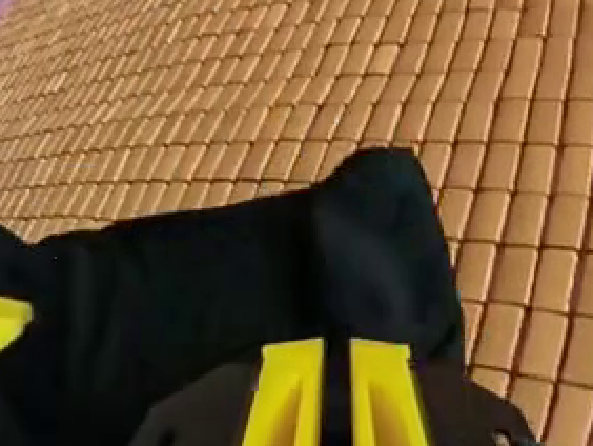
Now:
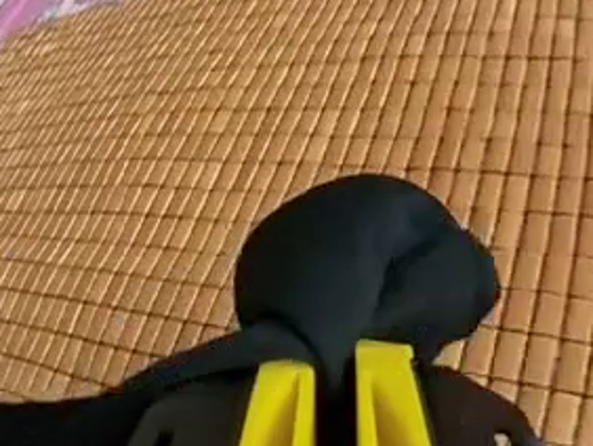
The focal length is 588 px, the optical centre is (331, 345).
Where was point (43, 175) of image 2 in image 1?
[85, 56]
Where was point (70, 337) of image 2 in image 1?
[116, 184]
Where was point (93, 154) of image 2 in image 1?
[141, 25]
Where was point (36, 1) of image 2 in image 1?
out of view
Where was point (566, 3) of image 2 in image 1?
out of view
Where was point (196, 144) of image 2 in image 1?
out of view
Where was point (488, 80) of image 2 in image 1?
out of view
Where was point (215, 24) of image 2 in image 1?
out of view
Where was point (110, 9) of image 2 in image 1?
out of view
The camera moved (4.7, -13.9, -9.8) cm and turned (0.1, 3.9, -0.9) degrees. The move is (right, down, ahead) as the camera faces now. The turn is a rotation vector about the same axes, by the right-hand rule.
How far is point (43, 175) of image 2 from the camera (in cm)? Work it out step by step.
Same point in image 1: (85, 56)
Lens distortion: too large to triangulate
Depth by eye ≈ 74.6 cm
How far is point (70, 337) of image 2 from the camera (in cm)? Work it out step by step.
Same point in image 1: (116, 184)
Lens distortion: too large to triangulate
Depth by eye ≈ 59.2 cm
